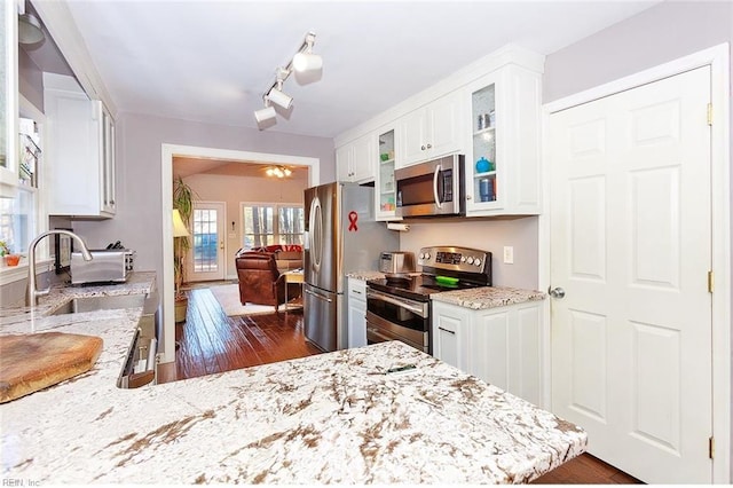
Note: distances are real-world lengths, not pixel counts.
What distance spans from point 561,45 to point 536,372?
6.53ft

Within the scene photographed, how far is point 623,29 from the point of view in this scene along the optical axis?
187 centimetres

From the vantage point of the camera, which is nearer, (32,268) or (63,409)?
(63,409)

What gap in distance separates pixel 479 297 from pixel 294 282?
3834 mm

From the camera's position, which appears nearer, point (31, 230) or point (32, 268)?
point (32, 268)

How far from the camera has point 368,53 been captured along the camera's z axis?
7.20 ft

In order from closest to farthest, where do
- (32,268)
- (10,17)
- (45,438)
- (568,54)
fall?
(45,438) → (10,17) → (32,268) → (568,54)

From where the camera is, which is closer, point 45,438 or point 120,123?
point 45,438

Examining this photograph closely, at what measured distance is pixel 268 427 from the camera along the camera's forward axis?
689 mm

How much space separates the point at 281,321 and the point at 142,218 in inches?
90.1

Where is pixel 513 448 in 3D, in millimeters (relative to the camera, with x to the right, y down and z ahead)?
(263, 365, 637)

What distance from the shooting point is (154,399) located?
803 mm

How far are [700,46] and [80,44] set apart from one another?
3.14 metres

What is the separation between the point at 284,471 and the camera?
0.56 m

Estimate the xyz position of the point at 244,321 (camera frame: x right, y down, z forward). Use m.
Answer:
(-1.69, 1.07, 4.95)

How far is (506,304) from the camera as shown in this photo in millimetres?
2105

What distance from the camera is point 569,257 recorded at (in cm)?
214

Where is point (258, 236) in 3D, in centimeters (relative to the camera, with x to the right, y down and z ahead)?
(-279, -19, 921)

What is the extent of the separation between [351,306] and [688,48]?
2.76m

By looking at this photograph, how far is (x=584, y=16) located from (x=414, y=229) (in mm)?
2025

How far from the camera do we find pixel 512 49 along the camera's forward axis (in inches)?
82.5

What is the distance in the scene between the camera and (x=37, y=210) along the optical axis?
93.4 inches

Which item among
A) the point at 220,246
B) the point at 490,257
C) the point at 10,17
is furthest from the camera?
the point at 220,246
